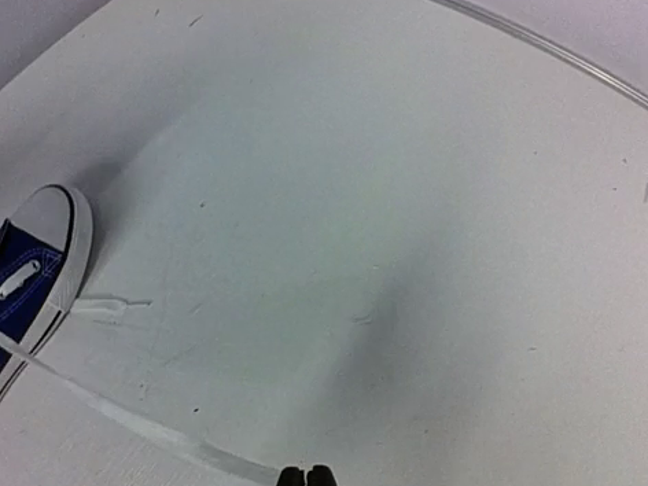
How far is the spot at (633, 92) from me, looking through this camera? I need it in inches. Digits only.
17.5
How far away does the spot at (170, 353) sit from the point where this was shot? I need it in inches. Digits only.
12.5
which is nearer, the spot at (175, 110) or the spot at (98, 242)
spot at (98, 242)
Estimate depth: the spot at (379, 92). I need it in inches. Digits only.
17.0
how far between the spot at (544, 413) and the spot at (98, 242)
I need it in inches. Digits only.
14.5
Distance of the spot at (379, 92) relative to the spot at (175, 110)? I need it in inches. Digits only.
7.7
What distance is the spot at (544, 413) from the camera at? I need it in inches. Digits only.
11.6
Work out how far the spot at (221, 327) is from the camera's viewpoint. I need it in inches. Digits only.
12.9
